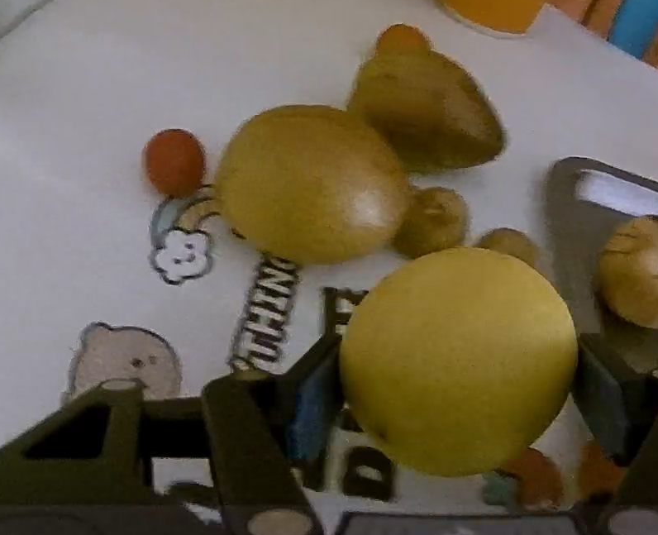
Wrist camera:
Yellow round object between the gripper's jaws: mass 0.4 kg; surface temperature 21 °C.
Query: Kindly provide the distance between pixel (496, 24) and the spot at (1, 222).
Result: roughly 35.2cm
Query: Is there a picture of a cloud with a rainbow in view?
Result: Yes, there is.
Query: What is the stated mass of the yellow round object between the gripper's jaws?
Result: 0.4 kg
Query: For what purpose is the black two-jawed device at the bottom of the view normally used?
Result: It is normally used for grasping and holding objects.
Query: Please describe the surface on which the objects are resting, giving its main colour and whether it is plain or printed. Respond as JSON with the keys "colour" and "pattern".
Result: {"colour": "white", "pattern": "printed"}
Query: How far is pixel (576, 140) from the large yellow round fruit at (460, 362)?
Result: roughly 27.7cm
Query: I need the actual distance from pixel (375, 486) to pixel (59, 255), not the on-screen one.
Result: roughly 12.2cm
